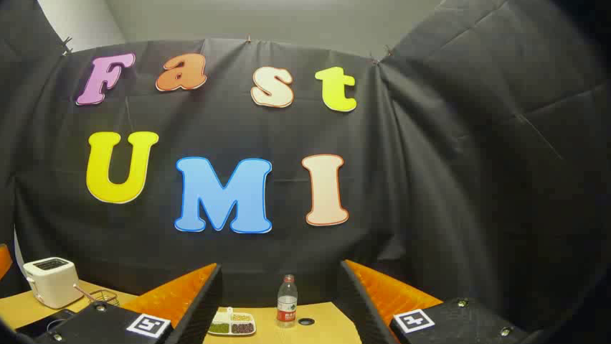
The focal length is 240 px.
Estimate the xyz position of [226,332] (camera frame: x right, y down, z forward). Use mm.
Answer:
(-211, 547, 496)

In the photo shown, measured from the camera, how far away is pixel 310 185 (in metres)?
0.857

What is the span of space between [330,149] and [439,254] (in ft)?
1.990

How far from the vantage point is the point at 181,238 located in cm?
69.9

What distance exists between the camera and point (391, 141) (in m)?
0.926

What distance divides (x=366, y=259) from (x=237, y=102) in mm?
885

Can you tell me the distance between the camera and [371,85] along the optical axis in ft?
3.393

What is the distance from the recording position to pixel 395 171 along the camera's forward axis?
0.887 m

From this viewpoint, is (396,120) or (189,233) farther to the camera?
(396,120)

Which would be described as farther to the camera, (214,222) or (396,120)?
(396,120)

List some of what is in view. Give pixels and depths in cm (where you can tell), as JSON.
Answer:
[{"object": "bottle", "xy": [285, 299], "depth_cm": 59.3}, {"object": "white toaster", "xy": [51, 281]}, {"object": "divided bean dish", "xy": [233, 322], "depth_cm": 56.1}]

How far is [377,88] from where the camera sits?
102.0 centimetres

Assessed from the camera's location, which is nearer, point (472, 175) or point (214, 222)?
point (472, 175)

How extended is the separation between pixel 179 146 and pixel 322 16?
6.657 ft

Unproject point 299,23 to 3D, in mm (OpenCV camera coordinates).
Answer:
(-3, -1690, 1867)

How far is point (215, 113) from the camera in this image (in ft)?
2.700

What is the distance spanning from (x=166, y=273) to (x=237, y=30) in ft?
8.145

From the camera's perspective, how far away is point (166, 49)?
84.1 cm
